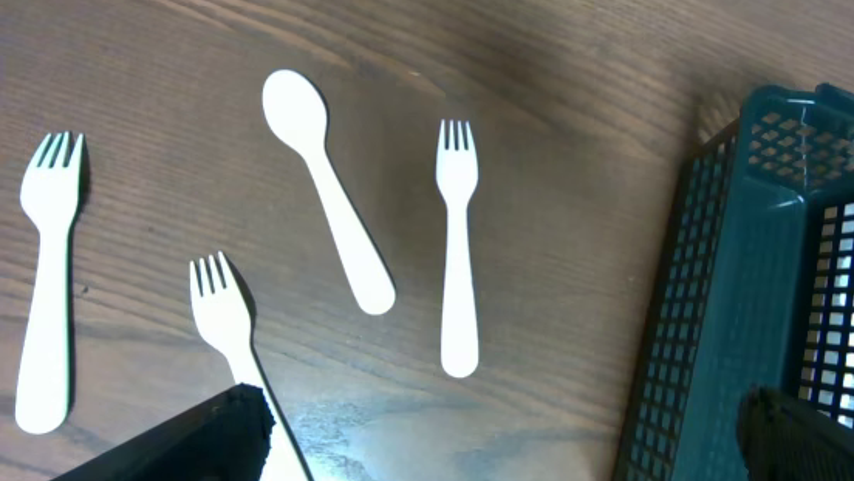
Depth-wise, along the approach, the black basket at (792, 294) lies in front of the fingers by 22.5 cm.
The TCP, moving up or down in the tool frame to center on the spoon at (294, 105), needs to go 0.9 cm up.
The side-to-side move that centers the gripper on the spoon is 12.5 cm left.
Relative to the gripper, the black basket is on the right.
The approach depth from the fingertips to the spoon is about 23.9 cm.
